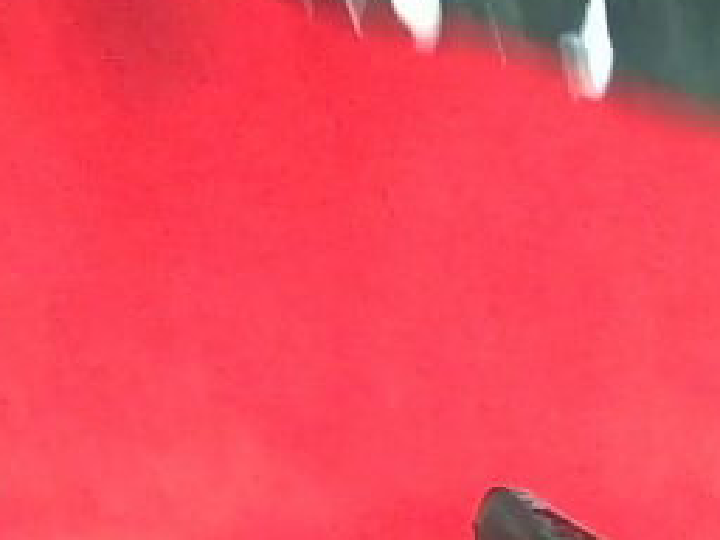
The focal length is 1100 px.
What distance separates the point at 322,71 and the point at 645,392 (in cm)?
10.0

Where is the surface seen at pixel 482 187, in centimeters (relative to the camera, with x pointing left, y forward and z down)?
(-2.3, 22.0, -1.6)

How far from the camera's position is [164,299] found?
214 mm

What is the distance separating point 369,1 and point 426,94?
0.02 metres

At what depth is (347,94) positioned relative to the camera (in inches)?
8.24

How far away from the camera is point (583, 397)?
0.24 metres

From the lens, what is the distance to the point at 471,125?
216mm

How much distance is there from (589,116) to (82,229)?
100 millimetres

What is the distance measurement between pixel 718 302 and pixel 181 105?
119mm

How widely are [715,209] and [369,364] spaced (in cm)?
7.6

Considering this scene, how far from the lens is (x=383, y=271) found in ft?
0.73

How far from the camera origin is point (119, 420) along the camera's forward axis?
0.22 metres

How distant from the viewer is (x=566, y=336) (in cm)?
23.4

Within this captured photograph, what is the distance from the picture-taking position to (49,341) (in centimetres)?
21.2

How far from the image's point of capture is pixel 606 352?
9.35 inches

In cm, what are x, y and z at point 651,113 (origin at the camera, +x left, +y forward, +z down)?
(-5.6, 22.3, -3.0)

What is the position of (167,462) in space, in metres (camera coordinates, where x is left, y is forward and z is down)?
(0.040, 0.224, 0.040)
